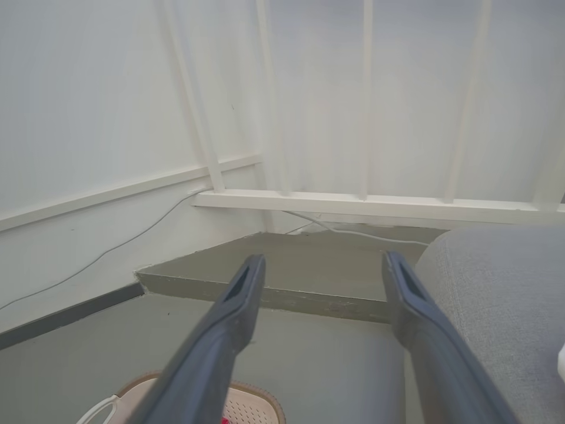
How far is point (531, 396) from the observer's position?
19.5 cm

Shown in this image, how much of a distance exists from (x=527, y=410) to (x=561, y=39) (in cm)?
66.4

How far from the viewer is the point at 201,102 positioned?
799mm

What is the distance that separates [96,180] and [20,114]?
0.625ft

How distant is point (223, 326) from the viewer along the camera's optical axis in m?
0.077

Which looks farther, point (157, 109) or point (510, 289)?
point (157, 109)

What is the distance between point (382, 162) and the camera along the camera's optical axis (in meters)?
0.727

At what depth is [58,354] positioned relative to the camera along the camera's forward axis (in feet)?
2.551

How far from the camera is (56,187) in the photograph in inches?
29.41

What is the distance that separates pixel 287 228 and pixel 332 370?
0.566 m

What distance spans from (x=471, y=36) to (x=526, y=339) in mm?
566

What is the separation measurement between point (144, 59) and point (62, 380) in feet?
2.581

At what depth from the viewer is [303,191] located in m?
0.864

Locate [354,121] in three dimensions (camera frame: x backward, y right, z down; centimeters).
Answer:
(-73.7, 18.2, -23.2)

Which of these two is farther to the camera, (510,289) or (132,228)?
(132,228)

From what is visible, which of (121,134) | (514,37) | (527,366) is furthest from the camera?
(121,134)

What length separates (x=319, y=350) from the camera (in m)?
0.667

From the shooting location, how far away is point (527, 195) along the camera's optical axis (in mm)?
629

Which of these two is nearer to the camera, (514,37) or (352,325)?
(514,37)

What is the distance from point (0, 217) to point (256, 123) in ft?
2.183

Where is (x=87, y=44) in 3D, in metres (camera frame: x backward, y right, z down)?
(-0.676, -0.412, -0.356)

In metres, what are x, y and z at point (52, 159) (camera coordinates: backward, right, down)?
(-0.724, -0.526, -0.119)

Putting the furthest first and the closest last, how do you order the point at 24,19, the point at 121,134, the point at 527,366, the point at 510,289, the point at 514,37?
1. the point at 121,134
2. the point at 24,19
3. the point at 514,37
4. the point at 510,289
5. the point at 527,366
